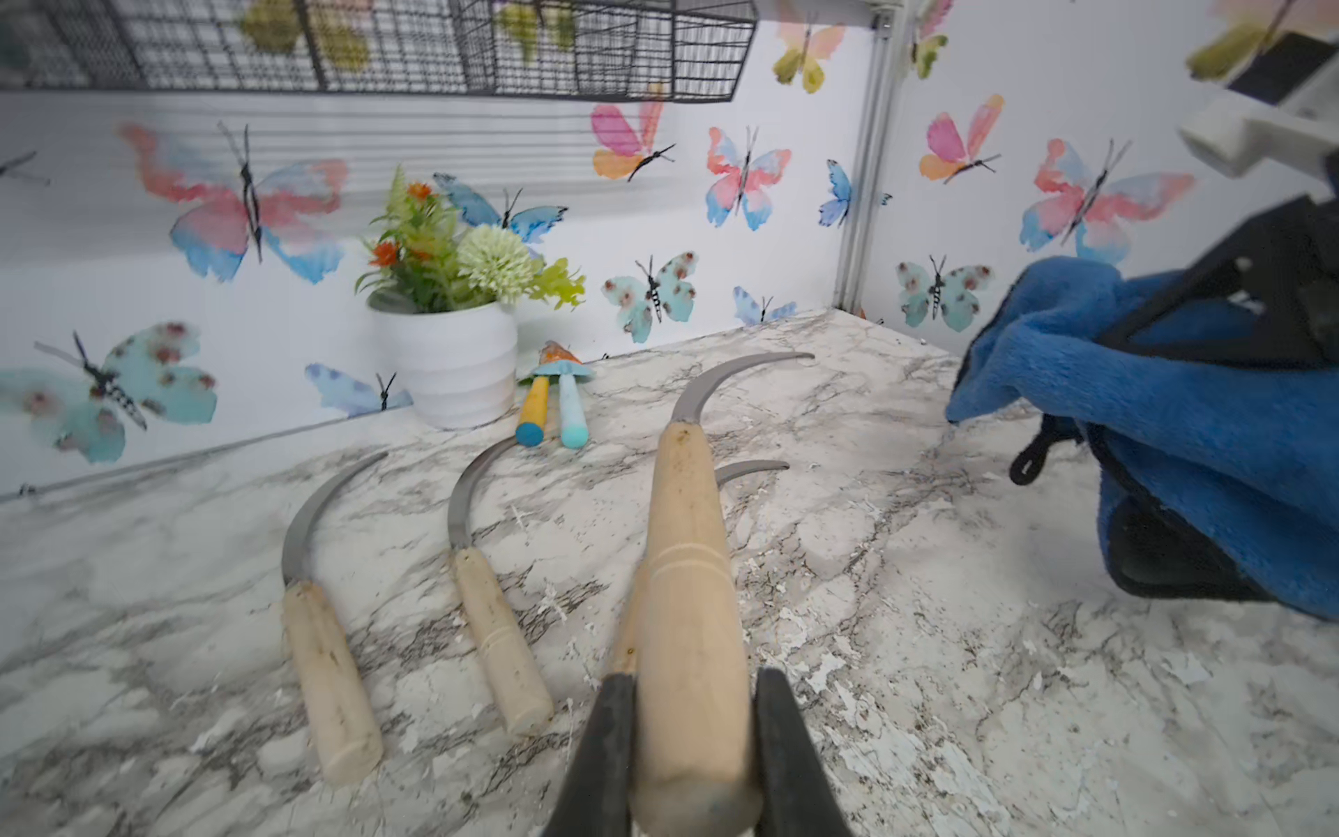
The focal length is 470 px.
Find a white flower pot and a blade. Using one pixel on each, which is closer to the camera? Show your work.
White flower pot: at (448, 353), depth ≈ 41.0 cm
Blade: at (295, 570), depth ≈ 30.5 cm
Comparison: 30.5 < 41.0
Closer: blade
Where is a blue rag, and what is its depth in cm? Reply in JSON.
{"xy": [1215, 443], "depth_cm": 19.6}
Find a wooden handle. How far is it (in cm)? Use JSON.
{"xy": [346, 734], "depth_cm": 21.0}
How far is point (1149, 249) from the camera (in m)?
0.489
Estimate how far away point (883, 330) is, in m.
0.689
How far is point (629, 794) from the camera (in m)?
0.074
